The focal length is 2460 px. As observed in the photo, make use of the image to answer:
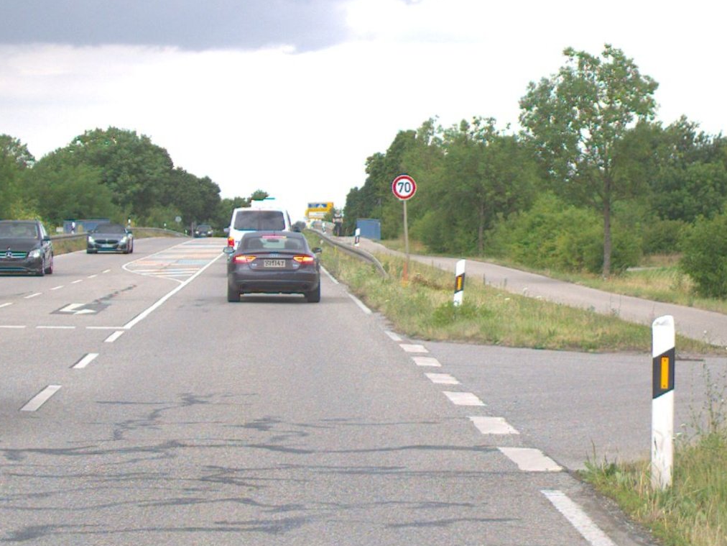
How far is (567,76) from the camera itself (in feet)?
226

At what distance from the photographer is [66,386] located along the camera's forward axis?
22.8 meters

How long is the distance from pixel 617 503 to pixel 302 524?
218 cm

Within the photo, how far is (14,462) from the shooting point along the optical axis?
1599 centimetres

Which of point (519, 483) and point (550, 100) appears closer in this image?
point (519, 483)

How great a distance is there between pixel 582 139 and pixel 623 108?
1893 mm

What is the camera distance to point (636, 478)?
14529mm

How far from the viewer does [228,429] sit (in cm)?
1853

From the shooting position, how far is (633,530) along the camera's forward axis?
1271 cm

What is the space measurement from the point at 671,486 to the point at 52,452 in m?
4.46

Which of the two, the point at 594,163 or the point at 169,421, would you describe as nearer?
the point at 169,421

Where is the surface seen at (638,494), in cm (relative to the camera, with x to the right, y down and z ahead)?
(156, 125, 1401)

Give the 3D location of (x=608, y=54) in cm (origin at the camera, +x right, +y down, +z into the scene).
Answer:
(689, -609, 6930)

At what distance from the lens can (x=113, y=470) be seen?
15.5 metres

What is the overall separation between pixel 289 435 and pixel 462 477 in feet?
10.1

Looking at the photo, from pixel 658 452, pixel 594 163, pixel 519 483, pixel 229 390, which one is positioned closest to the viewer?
pixel 519 483

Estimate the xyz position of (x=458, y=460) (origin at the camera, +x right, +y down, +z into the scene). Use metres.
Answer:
(0.63, 1.22, 16.23)

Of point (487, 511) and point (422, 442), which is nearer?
point (487, 511)

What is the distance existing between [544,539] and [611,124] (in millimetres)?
57405

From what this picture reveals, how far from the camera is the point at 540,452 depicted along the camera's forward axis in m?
16.9

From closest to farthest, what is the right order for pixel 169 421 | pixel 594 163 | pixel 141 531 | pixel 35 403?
1. pixel 141 531
2. pixel 169 421
3. pixel 35 403
4. pixel 594 163

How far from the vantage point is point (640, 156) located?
69089 mm

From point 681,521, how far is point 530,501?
1.50m
